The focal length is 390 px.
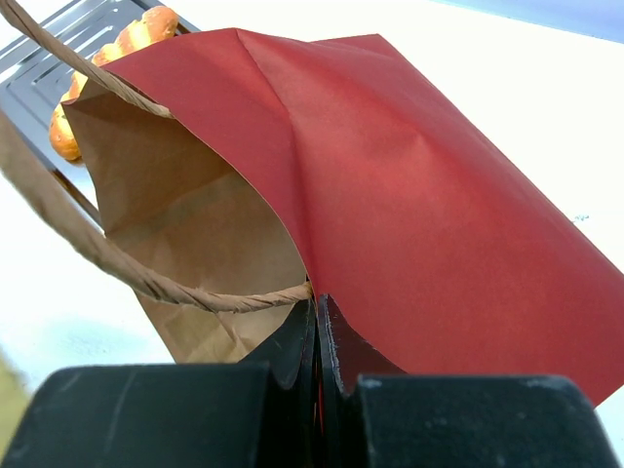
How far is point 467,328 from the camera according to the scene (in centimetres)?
14.9

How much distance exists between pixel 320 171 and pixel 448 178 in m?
0.061

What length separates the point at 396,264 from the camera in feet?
0.509

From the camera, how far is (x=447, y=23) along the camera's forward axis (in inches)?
18.78

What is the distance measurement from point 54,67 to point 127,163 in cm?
39.8

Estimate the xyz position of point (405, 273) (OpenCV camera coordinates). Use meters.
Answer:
(0.034, 0.013, 0.154)

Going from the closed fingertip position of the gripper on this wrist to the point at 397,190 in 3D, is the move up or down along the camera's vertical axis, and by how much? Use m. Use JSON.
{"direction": "up", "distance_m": 0.040}

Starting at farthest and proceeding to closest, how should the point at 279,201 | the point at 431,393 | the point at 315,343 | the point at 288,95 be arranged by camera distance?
the point at 288,95 > the point at 279,201 > the point at 315,343 > the point at 431,393

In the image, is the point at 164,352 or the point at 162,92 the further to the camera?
the point at 164,352

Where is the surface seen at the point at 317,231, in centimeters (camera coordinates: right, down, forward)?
(-0.1, -0.3, 15.3)

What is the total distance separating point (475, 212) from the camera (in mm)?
172

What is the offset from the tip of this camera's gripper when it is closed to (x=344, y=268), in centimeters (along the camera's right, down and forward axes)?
(1.1, -0.7, 0.0)

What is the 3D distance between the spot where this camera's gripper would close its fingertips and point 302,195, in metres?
0.037

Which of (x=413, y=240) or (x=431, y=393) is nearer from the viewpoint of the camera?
(x=431, y=393)

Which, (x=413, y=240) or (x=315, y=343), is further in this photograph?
(x=413, y=240)

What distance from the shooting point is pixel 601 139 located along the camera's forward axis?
41.6cm

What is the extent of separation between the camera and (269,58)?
7.59 inches

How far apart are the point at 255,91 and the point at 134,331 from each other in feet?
0.932

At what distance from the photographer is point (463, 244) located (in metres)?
0.165

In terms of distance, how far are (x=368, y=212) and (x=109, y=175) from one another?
134 millimetres

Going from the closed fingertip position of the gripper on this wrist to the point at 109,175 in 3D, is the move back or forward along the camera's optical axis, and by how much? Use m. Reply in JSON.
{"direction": "forward", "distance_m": 0.045}

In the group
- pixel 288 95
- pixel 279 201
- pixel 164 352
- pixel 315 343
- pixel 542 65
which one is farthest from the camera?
pixel 542 65

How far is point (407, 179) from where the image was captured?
0.568 ft

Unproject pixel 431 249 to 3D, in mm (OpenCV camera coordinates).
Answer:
(47, 4, 161)

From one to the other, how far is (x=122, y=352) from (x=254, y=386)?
383mm

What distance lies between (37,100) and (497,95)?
0.544 meters

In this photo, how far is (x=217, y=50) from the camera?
191mm
